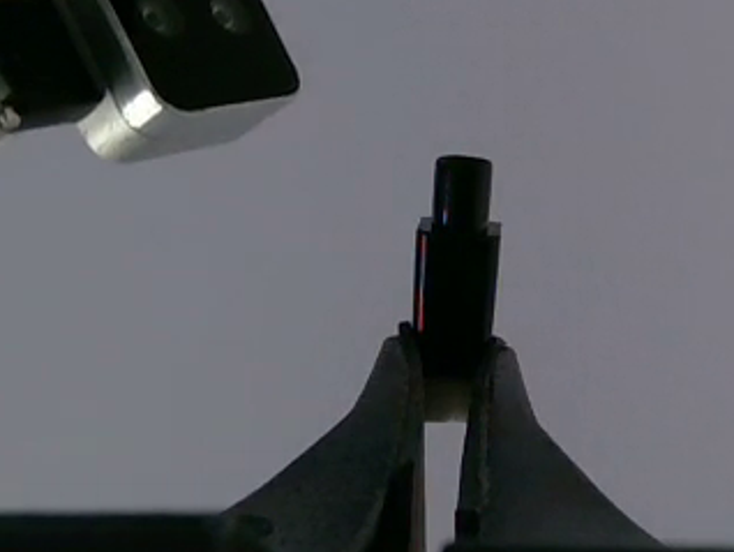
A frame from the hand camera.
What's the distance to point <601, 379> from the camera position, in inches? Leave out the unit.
25.4
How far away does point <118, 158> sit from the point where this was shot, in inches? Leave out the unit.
7.2
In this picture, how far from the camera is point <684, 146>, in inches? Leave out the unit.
25.7
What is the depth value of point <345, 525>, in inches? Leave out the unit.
3.1
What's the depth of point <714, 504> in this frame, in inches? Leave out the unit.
24.5
